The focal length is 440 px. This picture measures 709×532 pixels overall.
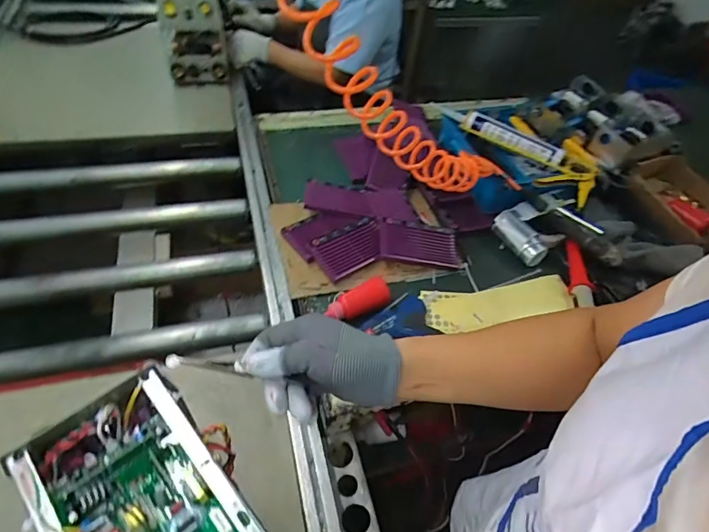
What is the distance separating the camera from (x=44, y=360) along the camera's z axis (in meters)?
0.665

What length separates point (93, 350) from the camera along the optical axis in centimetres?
69.1

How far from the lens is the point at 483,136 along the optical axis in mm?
1005

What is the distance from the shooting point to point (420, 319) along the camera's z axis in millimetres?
716

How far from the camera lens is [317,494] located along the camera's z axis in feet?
1.880

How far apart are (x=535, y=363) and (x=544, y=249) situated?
1.713 feet

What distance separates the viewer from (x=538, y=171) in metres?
0.982

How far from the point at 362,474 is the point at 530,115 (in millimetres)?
909

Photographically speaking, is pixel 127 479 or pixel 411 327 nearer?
pixel 127 479

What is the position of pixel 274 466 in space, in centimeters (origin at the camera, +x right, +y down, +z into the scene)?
(-13.2, 33.2, 72.5)

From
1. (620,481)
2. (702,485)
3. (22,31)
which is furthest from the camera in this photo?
(22,31)

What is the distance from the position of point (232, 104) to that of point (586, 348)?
3.727 feet

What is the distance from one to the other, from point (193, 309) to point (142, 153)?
0.665 metres

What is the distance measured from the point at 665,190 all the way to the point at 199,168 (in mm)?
1090

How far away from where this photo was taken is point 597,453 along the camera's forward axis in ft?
0.749

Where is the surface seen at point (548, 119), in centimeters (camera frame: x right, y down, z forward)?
(46.1, -34.7, 104.2)

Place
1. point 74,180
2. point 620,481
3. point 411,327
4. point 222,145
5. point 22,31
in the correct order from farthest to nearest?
point 22,31, point 222,145, point 74,180, point 411,327, point 620,481

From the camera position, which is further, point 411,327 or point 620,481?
point 411,327

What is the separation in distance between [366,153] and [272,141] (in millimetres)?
230

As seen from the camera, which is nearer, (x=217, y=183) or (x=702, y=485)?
(x=702, y=485)

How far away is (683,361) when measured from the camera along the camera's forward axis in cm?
21.9

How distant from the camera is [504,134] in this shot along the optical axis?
3.207 ft

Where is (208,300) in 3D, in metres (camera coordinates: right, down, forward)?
(-0.515, 0.123, 1.549)
